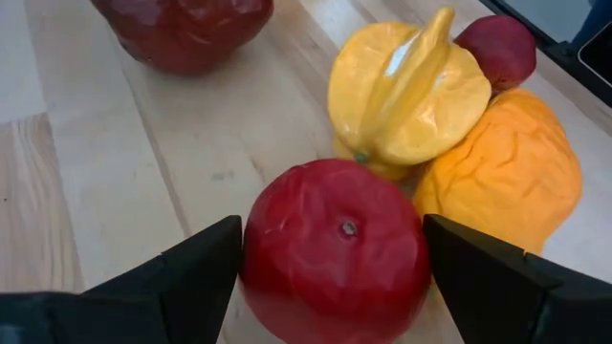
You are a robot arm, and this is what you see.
distance from camera to the red apple at column 337, row 238? Report lengths in centimetres.
8.7

Point column 431, row 96 closer than 30 centimeters to the lens?
yes

Any idea how far the red apple at column 337, row 238 is from point column 431, row 96? Report lengths in centimetres.
8.0

Compute the depth of point column 303, row 124 in camera coordinates. Report lengths in centimetres.
17.8

I'd like the distance from the camera to point column 317, row 255. Report lengths in centimetres.
8.5

From where this photo was taken, how far away is point column 52, row 279? Report lengths in centimetres.
12.7

Judging from the image, how far is point column 52, row 279 from point column 281, row 86? Report lengths in centimetres.
14.7

